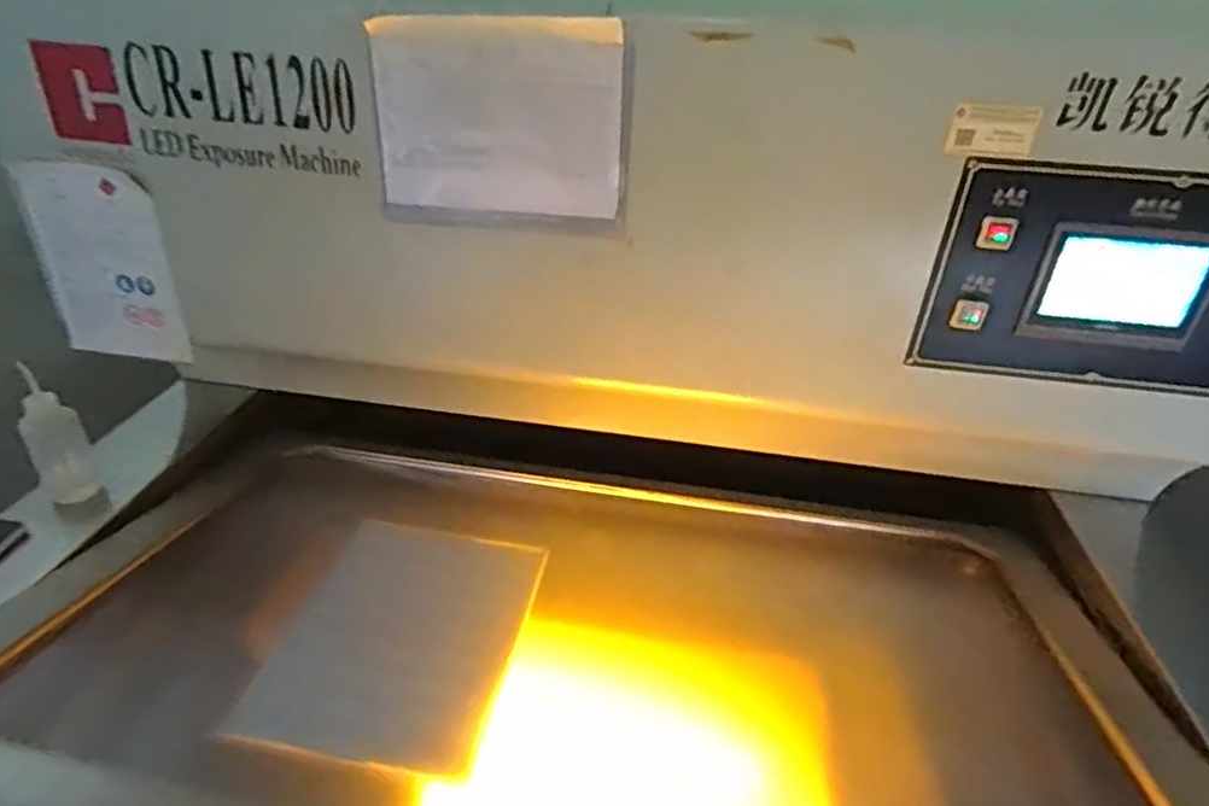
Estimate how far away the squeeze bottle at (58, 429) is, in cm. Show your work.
Edges: (23, 363), (78, 511)
Real size ≈ 22.3 cm
Size in pixels = √((78 − 23)² + (511 − 363)²) = 158 px
Focal length ≈ 720 px
Depth = focal length × real size / size in pixels = 720 × 22.3 / 158 = 101.6 cm
